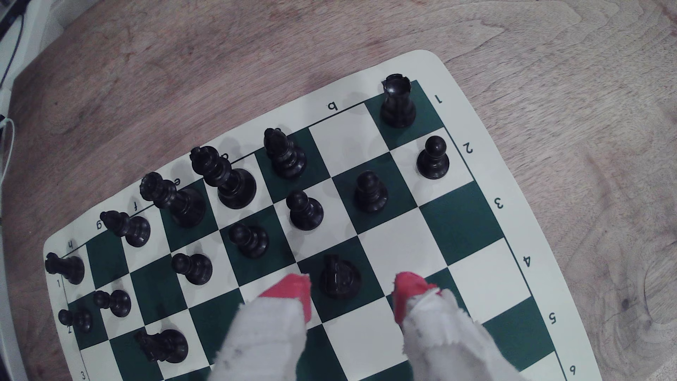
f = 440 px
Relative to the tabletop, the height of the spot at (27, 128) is 0.00 metres.
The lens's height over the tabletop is 0.24 metres.
